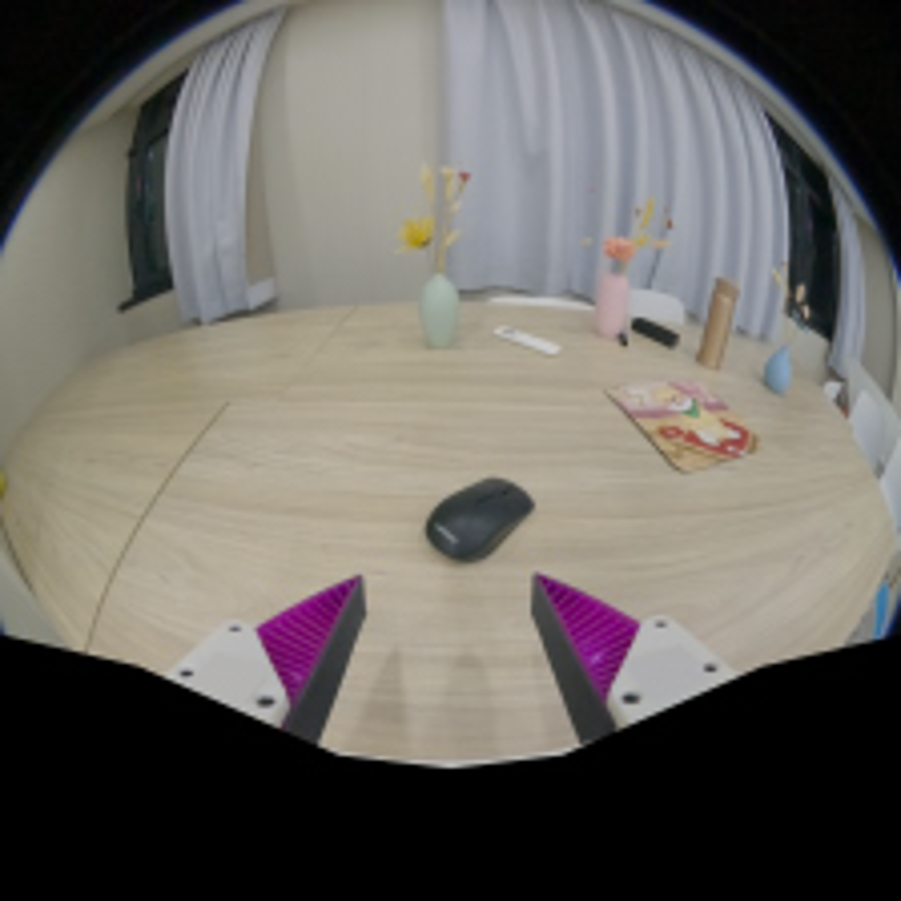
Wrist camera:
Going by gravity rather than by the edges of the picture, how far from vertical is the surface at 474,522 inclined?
73 deg

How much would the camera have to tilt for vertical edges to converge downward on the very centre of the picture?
50 deg

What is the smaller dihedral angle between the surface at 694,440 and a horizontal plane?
1 deg

